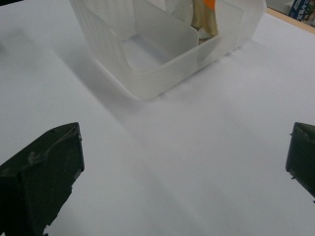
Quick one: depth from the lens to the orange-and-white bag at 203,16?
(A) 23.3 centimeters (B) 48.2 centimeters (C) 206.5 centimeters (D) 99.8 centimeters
A

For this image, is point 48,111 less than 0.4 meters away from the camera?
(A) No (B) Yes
B

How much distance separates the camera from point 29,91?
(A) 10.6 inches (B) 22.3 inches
A

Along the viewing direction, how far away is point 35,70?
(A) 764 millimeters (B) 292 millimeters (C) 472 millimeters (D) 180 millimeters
B

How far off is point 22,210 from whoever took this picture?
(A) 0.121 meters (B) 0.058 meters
B

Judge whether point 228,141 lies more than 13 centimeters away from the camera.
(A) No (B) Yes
B

